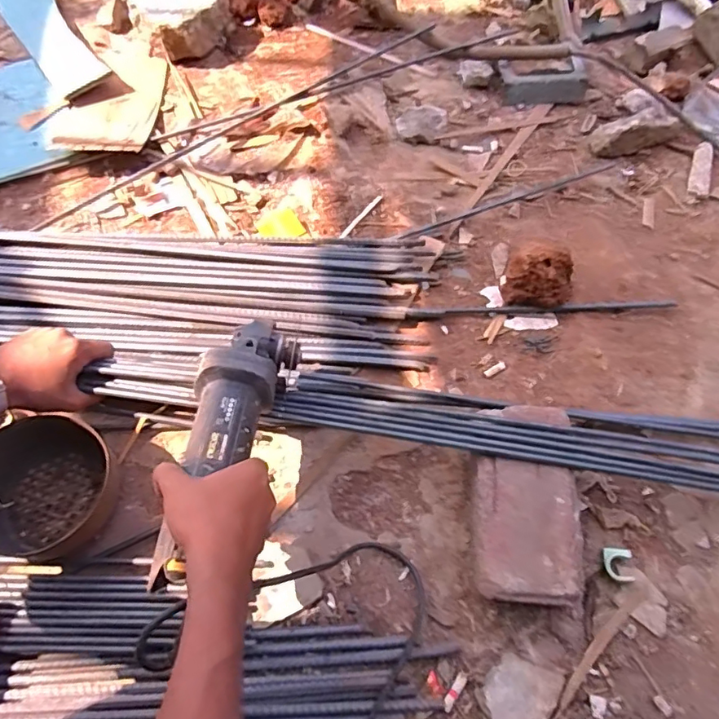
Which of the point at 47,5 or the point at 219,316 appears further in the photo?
the point at 47,5

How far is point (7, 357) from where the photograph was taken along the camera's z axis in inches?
19.97

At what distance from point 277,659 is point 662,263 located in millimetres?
664

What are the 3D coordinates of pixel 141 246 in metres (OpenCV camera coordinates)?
(-0.283, -0.146, 0.672)

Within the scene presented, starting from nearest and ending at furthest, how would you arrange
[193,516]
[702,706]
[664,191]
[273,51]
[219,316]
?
[193,516]
[702,706]
[219,316]
[664,191]
[273,51]

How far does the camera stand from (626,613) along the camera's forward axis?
52.2 cm

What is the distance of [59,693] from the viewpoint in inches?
18.77

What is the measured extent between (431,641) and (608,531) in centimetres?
22.1

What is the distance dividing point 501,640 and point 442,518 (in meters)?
0.130

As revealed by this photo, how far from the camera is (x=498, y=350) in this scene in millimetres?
650

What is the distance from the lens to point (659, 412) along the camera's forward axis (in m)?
0.607

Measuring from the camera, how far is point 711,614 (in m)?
0.520

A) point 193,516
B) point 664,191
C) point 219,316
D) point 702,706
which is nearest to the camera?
point 193,516

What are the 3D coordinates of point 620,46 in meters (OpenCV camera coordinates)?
(0.410, -0.491, 0.852)

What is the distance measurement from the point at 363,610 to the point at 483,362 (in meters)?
0.317

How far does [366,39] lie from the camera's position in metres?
0.884

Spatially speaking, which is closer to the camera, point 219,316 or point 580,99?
point 219,316

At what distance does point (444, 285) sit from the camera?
69.2 cm

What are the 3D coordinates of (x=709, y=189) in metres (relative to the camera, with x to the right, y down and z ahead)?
(0.483, -0.234, 0.744)

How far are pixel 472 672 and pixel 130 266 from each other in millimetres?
606

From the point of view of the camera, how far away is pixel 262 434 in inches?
23.44

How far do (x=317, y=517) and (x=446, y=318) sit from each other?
0.293 metres

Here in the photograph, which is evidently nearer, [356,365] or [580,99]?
[356,365]
